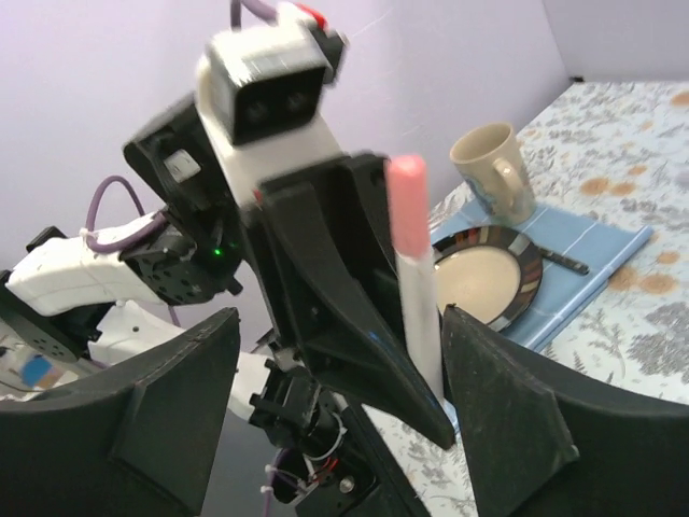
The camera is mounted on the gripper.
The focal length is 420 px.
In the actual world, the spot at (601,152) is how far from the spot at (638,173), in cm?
Roughly 8.7 centimeters in a straight line.
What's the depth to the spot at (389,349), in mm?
About 170 millimeters from the camera.
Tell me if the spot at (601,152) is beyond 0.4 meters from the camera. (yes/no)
Yes.
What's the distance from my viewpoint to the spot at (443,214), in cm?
78.2 centimeters, roughly.
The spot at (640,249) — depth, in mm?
The camera is 499 millimeters from the spot at (640,249).
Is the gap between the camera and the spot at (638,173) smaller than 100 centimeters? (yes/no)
Yes.
